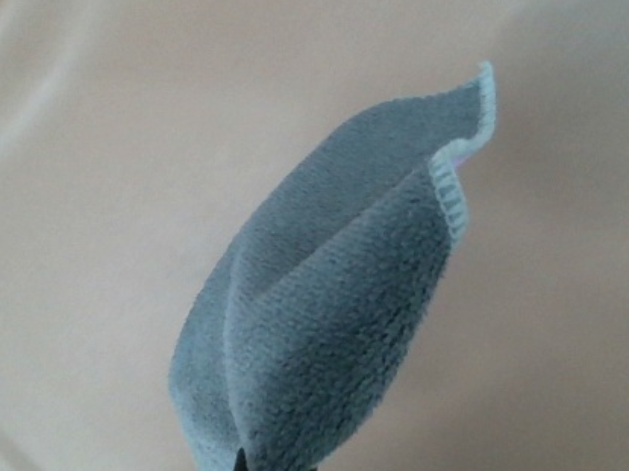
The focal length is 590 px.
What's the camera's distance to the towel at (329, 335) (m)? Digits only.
0.140
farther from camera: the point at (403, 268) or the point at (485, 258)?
point at (485, 258)
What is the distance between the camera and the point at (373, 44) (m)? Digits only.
0.337
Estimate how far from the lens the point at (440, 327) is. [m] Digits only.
0.377
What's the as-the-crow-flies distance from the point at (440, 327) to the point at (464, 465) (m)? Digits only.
0.107
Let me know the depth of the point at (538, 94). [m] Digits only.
0.316
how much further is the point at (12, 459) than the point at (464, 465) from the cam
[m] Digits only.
0.166
